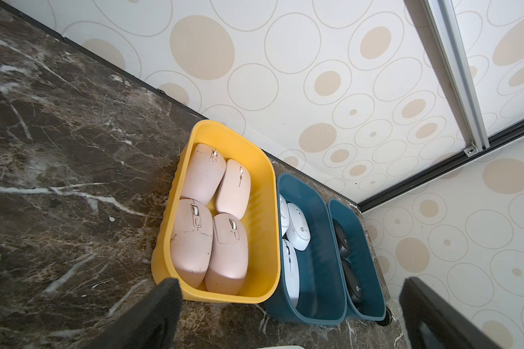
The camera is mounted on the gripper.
On which side, left or right, of the fingers is the yellow box at pixel (260, 220)?
Left, judging by the image.
Tell me the along-axis distance from the gripper's tips to the yellow box at pixel (260, 220).
Roughly 237 mm ahead of the tips.
